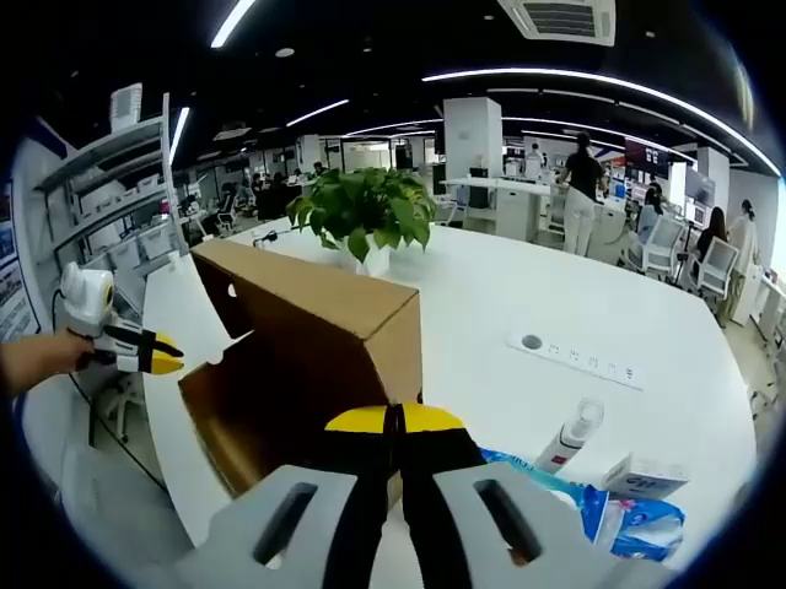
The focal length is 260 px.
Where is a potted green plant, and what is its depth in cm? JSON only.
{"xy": [364, 211], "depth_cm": 56.2}
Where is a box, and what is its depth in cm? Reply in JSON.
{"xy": [263, 392], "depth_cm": 34.6}
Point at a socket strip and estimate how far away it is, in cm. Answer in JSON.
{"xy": [563, 355], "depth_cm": 37.9}
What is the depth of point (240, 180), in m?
5.268
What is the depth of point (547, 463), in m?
0.191
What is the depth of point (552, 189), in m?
2.275
